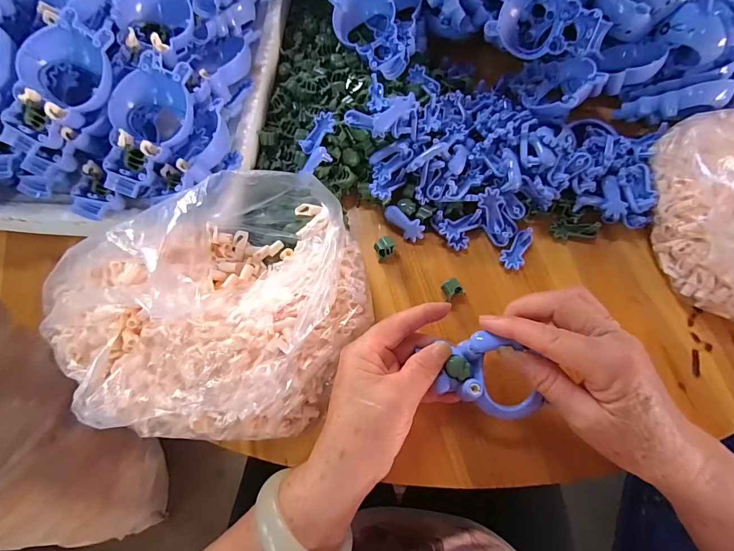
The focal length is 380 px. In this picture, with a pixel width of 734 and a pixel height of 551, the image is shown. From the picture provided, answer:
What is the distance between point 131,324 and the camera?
10.35 inches

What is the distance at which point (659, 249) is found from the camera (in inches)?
12.73

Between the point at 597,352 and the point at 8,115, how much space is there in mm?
410

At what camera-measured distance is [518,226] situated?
335mm

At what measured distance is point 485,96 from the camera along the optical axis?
380 millimetres

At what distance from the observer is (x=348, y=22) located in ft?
1.26

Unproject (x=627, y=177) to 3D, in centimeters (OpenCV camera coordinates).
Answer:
(22.6, -8.6, 32.7)

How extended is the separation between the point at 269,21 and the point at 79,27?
17.7 cm

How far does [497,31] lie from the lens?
0.35m

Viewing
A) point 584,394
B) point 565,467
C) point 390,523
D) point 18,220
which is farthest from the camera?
point 390,523

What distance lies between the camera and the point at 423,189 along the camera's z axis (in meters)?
0.33

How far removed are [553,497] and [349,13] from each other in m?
0.60

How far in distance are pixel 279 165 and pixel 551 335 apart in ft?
0.87

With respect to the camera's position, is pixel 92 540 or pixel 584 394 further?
pixel 92 540

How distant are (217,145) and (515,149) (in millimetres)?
250

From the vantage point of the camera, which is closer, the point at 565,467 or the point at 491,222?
the point at 565,467

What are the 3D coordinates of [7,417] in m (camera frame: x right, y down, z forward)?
(-0.523, 0.206, 0.547)

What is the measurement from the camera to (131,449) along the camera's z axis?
2.636 feet

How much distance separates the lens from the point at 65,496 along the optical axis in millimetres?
702

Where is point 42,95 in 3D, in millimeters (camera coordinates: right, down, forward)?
(-235, -131, 271)

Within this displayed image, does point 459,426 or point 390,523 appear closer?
point 459,426

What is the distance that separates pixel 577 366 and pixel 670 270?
0.585 feet

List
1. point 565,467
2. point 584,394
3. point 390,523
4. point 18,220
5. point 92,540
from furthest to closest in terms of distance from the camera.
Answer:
point 92,540
point 390,523
point 18,220
point 565,467
point 584,394
